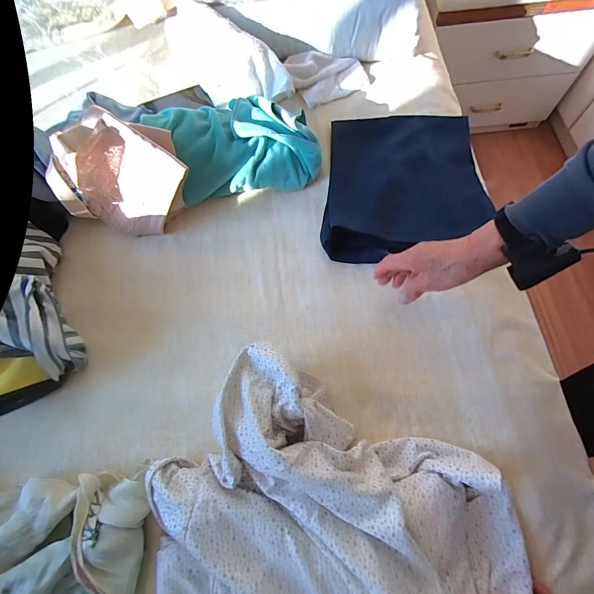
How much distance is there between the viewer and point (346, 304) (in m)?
0.561

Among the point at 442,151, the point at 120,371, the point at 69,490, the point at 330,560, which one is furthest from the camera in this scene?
the point at 442,151

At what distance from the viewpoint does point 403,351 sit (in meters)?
0.517

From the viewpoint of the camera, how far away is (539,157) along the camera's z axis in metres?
1.166

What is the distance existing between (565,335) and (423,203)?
29.94 inches

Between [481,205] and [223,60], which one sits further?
[223,60]

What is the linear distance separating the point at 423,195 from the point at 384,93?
0.864ft

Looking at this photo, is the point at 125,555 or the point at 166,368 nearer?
the point at 125,555

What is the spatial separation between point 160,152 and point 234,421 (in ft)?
1.352

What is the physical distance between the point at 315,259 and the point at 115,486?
0.445 meters

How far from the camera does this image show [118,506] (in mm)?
419

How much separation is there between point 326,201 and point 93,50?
1.853 ft

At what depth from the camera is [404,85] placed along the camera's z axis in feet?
2.305

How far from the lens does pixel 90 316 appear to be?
0.543 meters

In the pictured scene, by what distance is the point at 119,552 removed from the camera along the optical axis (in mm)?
401

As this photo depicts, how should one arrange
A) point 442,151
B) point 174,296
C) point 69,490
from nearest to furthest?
point 69,490
point 174,296
point 442,151

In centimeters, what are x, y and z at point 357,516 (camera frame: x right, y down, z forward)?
(7.1, 25.9, 39.6)

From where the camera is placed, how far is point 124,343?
531 mm

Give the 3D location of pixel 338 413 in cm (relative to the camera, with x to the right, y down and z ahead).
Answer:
(6.0, 17.0, 48.7)

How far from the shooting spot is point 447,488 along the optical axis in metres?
0.422

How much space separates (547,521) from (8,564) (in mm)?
663

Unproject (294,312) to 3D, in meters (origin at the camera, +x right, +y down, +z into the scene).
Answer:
(-0.004, 0.026, 0.557)
